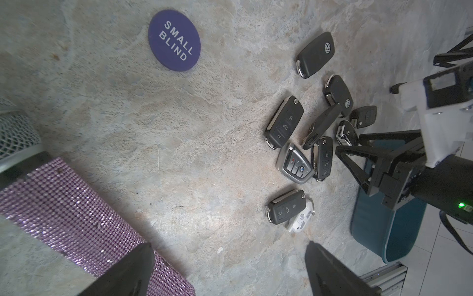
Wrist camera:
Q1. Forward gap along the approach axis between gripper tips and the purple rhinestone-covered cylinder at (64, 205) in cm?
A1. 2.1 centimeters

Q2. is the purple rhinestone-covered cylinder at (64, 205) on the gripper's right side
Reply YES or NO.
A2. NO

